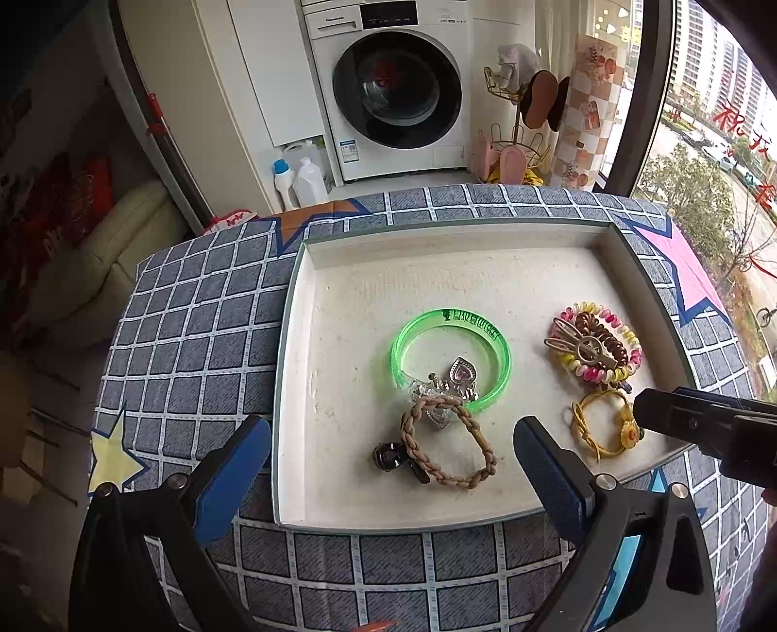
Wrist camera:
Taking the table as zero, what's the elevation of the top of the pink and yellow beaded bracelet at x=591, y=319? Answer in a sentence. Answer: Its top is 30 mm up.
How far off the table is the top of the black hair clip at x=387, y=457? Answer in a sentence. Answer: Its top is 15 mm up.
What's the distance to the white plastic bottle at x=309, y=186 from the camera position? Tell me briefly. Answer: 1065 mm from the camera.
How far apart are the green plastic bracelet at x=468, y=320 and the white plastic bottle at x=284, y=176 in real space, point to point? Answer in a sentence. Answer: They're about 1153 mm apart.
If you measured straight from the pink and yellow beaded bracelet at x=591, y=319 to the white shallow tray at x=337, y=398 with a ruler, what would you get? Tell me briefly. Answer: Around 192 mm.
